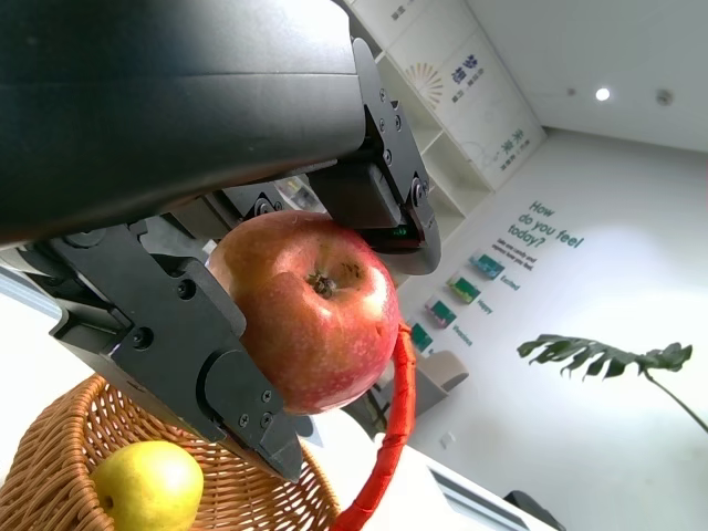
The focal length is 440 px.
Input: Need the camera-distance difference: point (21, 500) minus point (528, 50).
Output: -3.12 metres.
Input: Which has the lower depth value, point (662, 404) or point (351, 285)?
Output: Point (351, 285).
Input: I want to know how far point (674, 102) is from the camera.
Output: 2.71 metres.
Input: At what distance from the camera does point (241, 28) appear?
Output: 0.07 metres.
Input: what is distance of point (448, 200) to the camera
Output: 4.10 metres.
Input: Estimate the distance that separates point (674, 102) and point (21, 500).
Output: 3.48 metres.
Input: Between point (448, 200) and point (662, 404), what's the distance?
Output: 2.39 metres.
